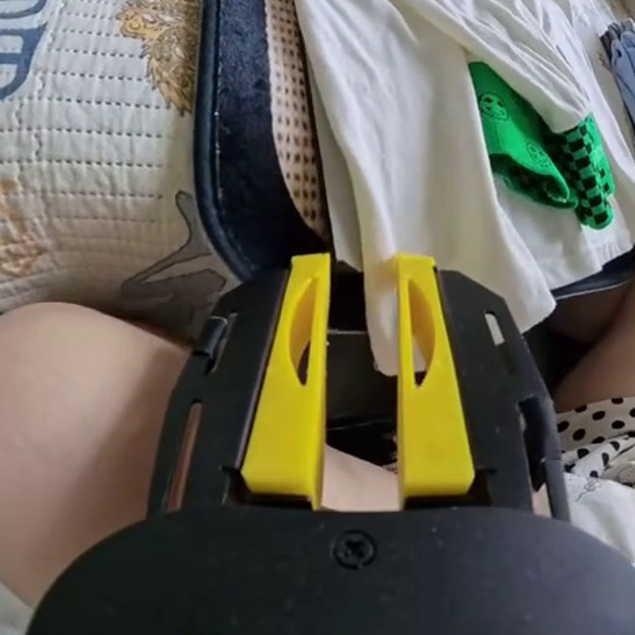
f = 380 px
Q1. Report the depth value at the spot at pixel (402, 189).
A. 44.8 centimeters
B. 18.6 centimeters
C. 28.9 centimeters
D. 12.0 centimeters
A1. C

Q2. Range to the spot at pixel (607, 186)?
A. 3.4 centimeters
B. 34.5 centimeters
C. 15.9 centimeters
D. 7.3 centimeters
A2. B

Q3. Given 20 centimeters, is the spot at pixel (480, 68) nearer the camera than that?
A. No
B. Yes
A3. A

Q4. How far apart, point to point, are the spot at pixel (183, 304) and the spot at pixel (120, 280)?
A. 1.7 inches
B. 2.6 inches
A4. B

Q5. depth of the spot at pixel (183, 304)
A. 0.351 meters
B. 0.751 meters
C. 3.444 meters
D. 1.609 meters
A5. A

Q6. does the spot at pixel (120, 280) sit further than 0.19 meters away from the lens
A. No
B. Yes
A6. B

